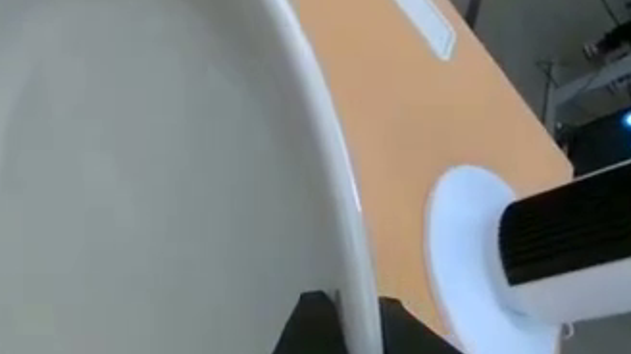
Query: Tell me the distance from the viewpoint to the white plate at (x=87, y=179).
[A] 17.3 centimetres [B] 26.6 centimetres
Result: A
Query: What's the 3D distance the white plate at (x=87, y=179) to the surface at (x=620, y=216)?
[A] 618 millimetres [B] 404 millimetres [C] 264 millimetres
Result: A
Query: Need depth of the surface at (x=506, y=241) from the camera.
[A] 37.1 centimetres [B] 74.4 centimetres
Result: B
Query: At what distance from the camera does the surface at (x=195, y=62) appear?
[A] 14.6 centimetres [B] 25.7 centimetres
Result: A
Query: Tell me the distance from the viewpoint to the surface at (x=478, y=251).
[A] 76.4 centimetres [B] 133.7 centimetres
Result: A
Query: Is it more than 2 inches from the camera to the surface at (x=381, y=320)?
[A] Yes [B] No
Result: A
